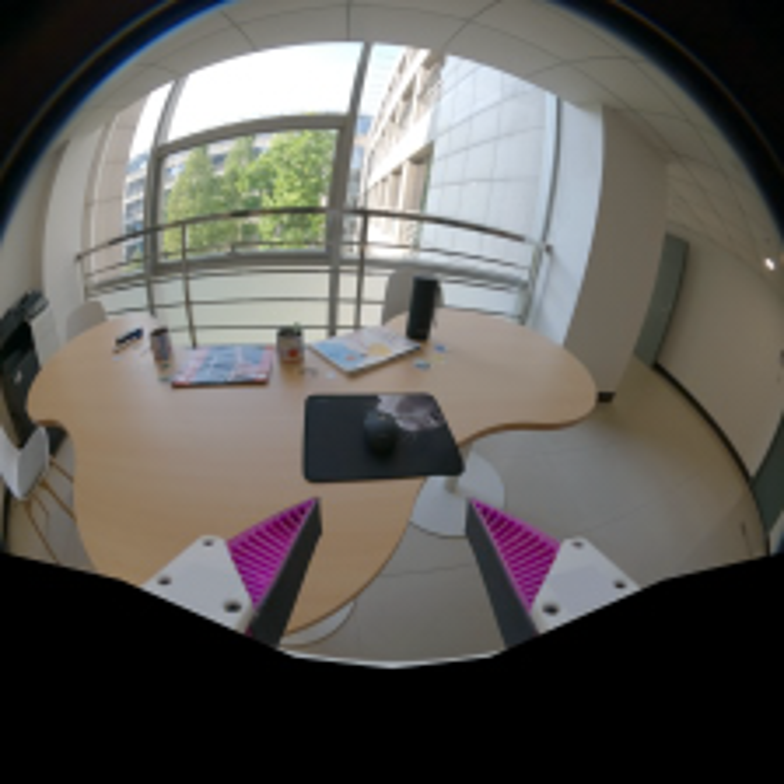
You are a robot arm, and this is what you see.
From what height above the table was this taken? Around 16.0 inches.
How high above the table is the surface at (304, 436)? Around 0.0 inches.
